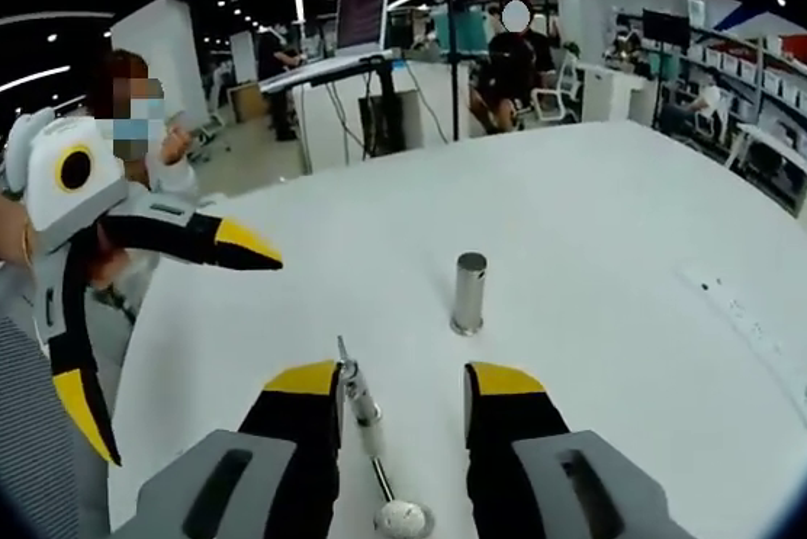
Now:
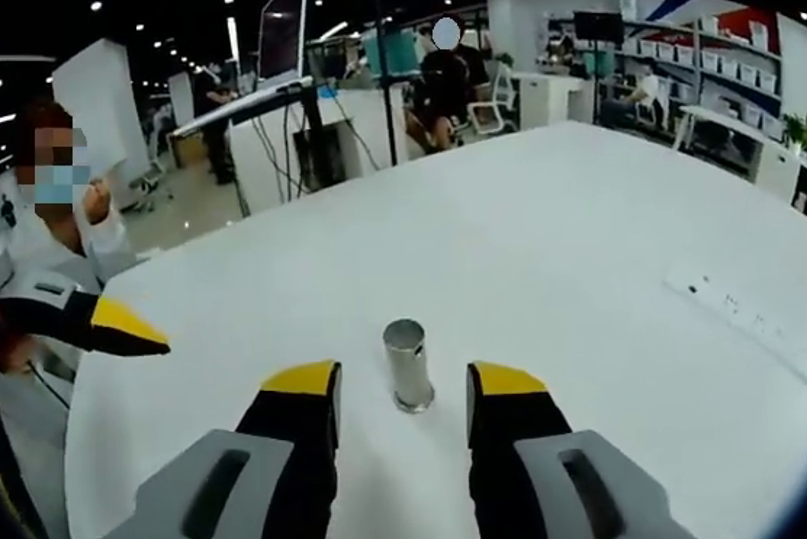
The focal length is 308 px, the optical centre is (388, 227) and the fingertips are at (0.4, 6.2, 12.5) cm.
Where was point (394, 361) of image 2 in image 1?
[459, 281]
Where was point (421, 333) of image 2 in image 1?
[484, 263]
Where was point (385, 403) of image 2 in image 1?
[442, 324]
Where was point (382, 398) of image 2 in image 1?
[440, 320]
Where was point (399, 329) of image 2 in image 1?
[470, 258]
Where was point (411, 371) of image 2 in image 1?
[471, 293]
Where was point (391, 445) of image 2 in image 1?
[441, 369]
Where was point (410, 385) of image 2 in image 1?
[466, 308]
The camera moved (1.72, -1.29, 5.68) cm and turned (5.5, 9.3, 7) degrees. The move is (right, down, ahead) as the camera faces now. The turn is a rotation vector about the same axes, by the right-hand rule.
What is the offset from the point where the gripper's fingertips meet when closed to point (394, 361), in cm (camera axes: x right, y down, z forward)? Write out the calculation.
Match in image 1: (459, 281)
Lens distortion: too large to triangulate
Depth by eye ≈ 13.3 cm
Right of the camera ≈ 0.3 cm
Down from the camera ≈ 6.2 cm
From the fingertips = (right, down, depth) − fingertips = (0.3, 6.2, 13.3) − (0.4, 6.2, 12.5) = (-0.1, 0.0, 0.8) cm
Between the fingers? maybe
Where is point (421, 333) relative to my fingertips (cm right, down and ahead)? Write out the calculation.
Match in image 1: (484, 263)
Lens distortion: too large to triangulate
Depth by eye ≈ 13.5 cm
Right of the camera ≈ 1.5 cm
Down from the camera ≈ 4.9 cm
From the fingertips = (right, down, depth) − fingertips = (1.5, 4.9, 13.5) − (0.4, 6.2, 12.5) = (1.1, -1.3, 1.0) cm
Between the fingers? maybe
